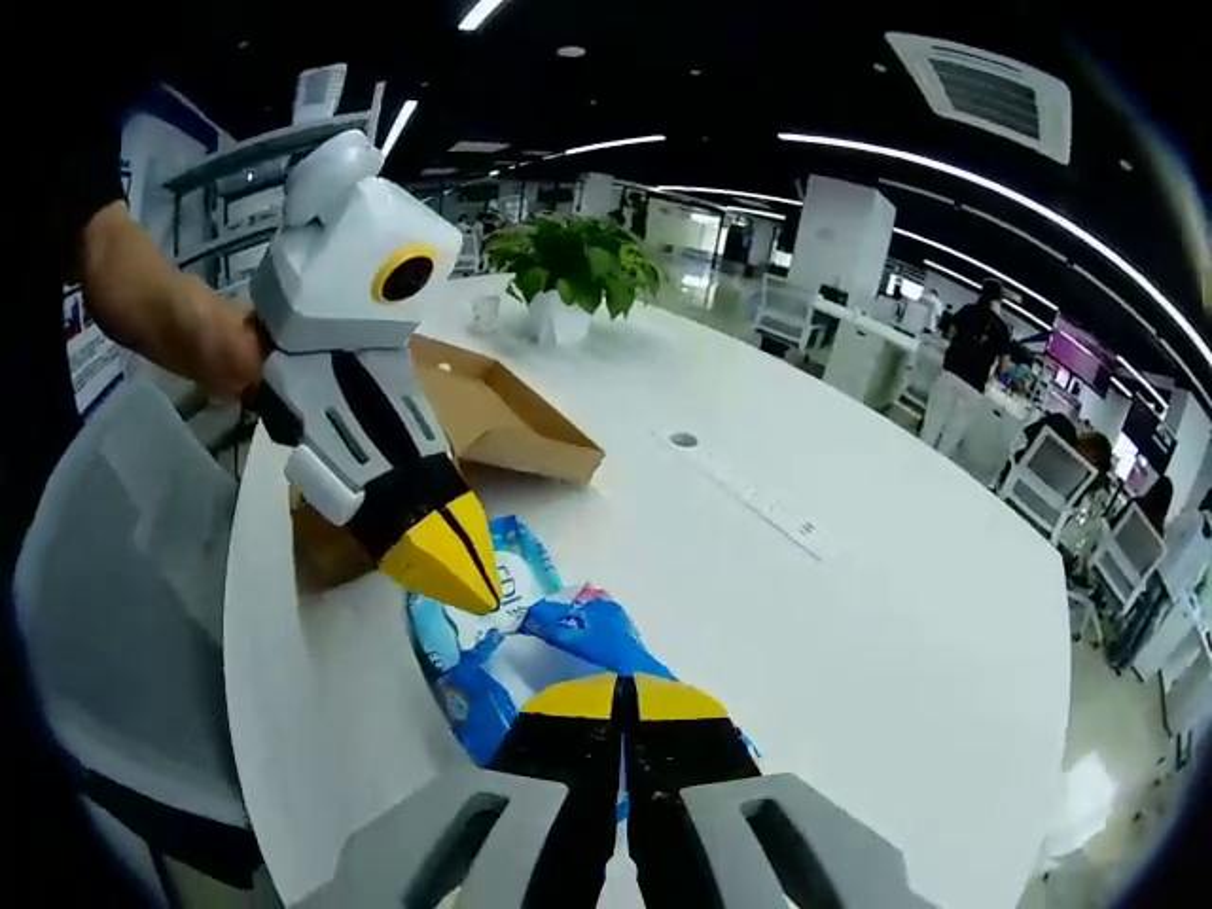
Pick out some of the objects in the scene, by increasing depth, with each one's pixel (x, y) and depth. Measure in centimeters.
1. blue plastic package: [480, 699], 12.4 cm
2. blue plastic package: [586, 622], 14.9 cm
3. brown cardboard box: [328, 555], 26.1 cm
4. brown cardboard box: [485, 411], 46.1 cm
5. green potted plant: [567, 269], 68.5 cm
6. clear cup: [485, 309], 84.1 cm
7. gray chair: [926, 368], 213.7 cm
8. white desk: [872, 360], 250.4 cm
9. gray chair: [784, 319], 291.4 cm

